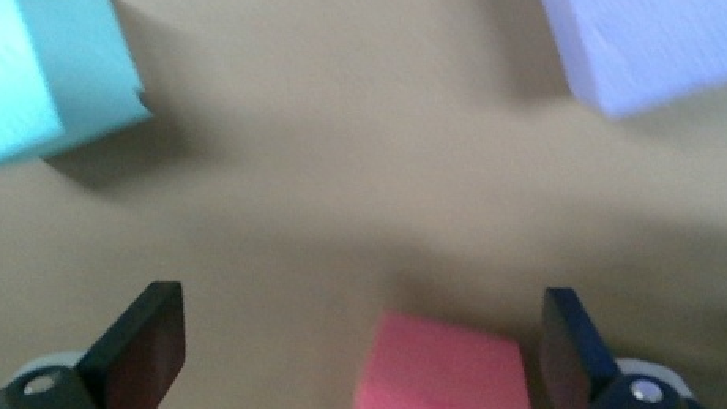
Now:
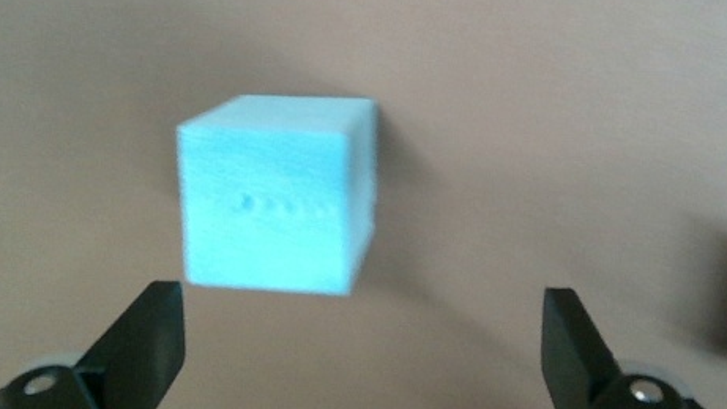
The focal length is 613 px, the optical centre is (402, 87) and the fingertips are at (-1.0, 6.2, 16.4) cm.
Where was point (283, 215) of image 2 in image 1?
out of view
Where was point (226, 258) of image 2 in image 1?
out of view
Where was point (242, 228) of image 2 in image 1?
out of view
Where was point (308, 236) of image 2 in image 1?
[9, 86]
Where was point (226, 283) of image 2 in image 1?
out of view
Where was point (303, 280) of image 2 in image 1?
[15, 134]
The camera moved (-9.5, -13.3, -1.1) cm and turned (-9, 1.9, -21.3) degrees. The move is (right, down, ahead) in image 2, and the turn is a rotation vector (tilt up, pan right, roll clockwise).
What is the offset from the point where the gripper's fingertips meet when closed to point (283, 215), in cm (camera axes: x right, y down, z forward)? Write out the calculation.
Match in image 1: out of view, so can't triangulate
Depth ≈ 20.9 cm
Right of the camera = (x - centre x) × depth / focal length = (283 - 402) × 20.9 / 613 = -4.1 cm
Down from the camera = (y - centre y) × depth / focal length = (215 - 87) × 20.9 / 613 = 4.4 cm
Offset = (right, down, depth) - fingertips = (-4.1, 4.4, 20.9) - (-1.0, 6.2, 16.4) = (-3.1, -1.8, 4.5) cm
Between the fingers? no
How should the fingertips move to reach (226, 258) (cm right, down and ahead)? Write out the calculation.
Match in image 1: out of view, so can't triangulate
Depth ≈ 21.3 cm
Right of the camera = (x - centre x) × depth / focal length = (226 - 402) × 21.3 / 613 = -6.1 cm
Down from the camera = (y - centre y) × depth / focal length = (258 - 87) × 21.3 / 613 = 5.9 cm
Offset = (right, down, depth) - fingertips = (-6.1, 5.9, 21.3) - (-1.0, 6.2, 16.4) = (-5.1, -0.3, 4.9) cm
Between the fingers? no
